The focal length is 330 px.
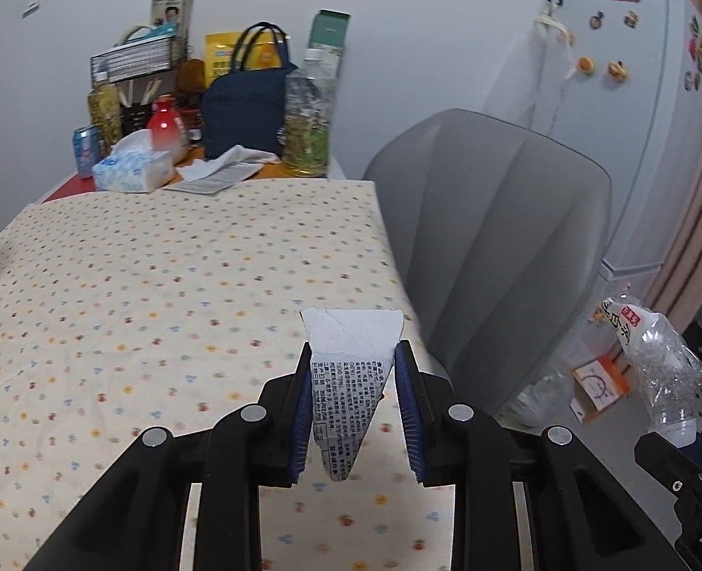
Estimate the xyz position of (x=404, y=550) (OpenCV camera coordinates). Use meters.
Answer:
(0.031, 0.158, 0.149)

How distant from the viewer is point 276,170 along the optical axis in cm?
58.3

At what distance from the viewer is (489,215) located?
53.4 centimetres

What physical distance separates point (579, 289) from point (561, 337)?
7.1 centimetres

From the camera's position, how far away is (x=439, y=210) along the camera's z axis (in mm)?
594

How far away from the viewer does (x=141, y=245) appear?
0.358 meters

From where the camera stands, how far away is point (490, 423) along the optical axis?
0.238 ft

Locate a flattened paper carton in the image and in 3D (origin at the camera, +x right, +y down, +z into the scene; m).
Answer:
[350,381], at (0.000, 0.033, 0.111)

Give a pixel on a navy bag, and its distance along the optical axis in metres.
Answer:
[242, 116], 0.553 metres

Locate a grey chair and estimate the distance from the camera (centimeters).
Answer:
[495, 257], 51.7 centimeters

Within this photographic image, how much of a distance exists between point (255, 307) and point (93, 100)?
0.707 m

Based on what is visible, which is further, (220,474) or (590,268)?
(590,268)

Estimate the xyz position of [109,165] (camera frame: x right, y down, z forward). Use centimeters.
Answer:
(-42.7, -20.4, 44.2)

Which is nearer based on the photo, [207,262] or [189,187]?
[207,262]

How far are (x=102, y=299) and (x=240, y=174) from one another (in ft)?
1.152

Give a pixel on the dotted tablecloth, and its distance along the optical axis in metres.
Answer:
[139,311], 0.274 metres

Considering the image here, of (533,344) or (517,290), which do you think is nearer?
(533,344)

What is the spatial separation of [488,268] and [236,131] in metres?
0.531

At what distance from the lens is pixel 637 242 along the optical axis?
2.235 ft

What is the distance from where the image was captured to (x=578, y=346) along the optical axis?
942mm

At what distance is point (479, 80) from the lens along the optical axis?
34.33 inches
